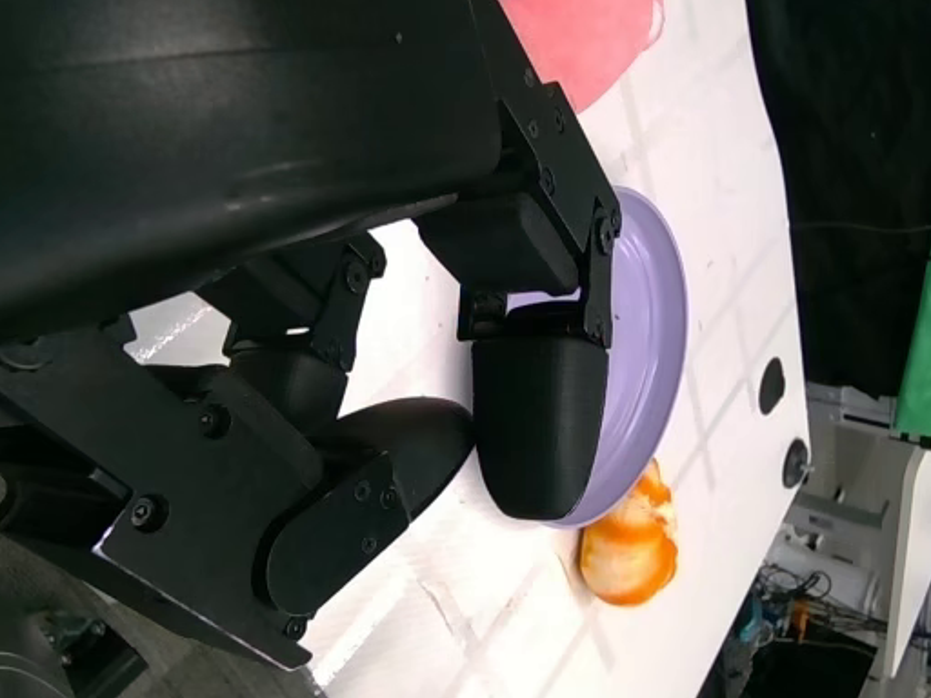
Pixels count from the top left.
Q1. Would the pumpkin toy go between two walls 13 cm apart? Answer yes or no.
A1. Yes

Q2. What's the camera depth reading for the pumpkin toy?
A2. Around 45.5 cm

Q3. please estimate depth for the plate
A3. Around 47.2 cm

